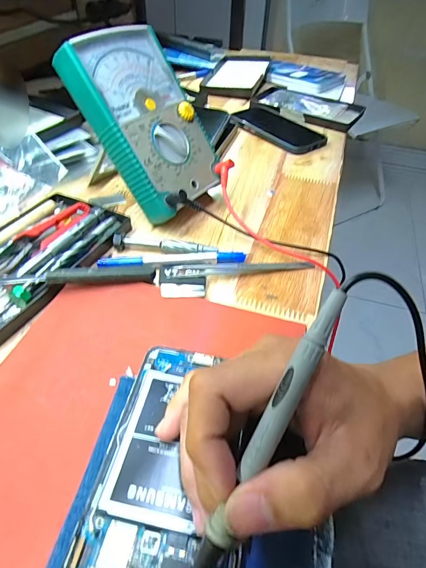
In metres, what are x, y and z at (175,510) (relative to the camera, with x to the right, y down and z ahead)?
(-0.018, 0.110, 0.174)

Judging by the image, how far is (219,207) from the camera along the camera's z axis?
0.410 m

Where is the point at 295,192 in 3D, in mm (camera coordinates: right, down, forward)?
(98, -109, 433)

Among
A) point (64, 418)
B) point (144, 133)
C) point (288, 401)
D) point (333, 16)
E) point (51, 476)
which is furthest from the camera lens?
point (333, 16)

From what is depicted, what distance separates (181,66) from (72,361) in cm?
75.3

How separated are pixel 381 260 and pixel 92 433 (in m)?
1.991

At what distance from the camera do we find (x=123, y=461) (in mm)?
189

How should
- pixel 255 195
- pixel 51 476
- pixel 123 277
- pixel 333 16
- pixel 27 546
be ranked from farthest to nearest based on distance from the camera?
pixel 333 16
pixel 255 195
pixel 123 277
pixel 51 476
pixel 27 546

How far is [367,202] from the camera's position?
1.834 meters

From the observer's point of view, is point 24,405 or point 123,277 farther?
point 123,277

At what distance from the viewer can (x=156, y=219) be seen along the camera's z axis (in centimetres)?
36.2

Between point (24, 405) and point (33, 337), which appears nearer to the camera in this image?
point (24, 405)

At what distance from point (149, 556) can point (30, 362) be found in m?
0.145

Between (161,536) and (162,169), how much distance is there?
291 mm

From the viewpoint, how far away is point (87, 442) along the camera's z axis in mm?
206

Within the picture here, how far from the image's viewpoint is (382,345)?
123.8 cm

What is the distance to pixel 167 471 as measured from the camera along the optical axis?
18.6 cm

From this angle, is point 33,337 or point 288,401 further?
point 33,337

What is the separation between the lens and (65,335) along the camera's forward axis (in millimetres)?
262

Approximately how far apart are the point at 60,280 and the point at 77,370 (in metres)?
0.079

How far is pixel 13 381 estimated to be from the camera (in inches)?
9.23

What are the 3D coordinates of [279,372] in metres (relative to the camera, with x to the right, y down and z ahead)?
(0.027, 0.036, 0.148)

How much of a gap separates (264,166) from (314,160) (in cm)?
7.7
